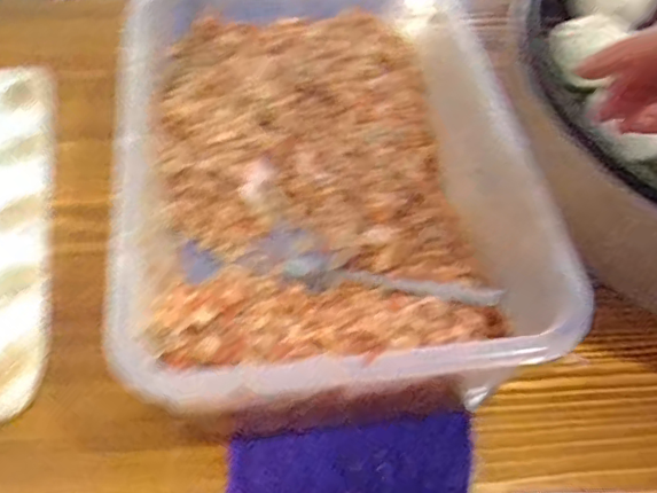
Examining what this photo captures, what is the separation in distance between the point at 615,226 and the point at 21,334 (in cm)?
46.4

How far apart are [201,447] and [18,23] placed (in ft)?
1.89

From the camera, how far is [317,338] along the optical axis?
0.41 m

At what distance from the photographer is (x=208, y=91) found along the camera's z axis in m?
0.56

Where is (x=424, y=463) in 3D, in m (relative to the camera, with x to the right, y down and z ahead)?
(0.065, 0.149, 0.443)

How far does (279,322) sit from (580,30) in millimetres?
377

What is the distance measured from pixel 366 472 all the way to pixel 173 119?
1.022ft

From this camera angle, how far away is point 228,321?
0.42 m

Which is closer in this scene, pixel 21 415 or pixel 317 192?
pixel 21 415

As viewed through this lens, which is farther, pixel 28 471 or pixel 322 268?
pixel 322 268

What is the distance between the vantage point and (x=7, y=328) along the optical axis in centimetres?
47.8

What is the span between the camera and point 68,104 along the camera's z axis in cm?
61.7

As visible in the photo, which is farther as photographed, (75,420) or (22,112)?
(22,112)

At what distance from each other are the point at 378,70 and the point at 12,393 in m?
0.40

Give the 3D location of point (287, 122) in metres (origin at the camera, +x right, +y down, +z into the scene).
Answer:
(-0.036, -0.106, 0.549)

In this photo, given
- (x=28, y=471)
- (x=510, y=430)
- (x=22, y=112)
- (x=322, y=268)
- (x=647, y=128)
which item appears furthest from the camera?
(x=22, y=112)

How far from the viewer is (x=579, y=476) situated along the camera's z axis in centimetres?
44.6

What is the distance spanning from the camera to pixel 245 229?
54.1 centimetres

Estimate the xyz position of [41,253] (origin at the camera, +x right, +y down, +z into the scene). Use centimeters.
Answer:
(-24.0, 0.6, 52.1)

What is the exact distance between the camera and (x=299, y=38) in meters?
0.58

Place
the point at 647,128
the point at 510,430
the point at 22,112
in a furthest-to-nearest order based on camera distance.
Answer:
1. the point at 22,112
2. the point at 510,430
3. the point at 647,128

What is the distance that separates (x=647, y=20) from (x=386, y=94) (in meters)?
0.25

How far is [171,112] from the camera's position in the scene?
52.2cm
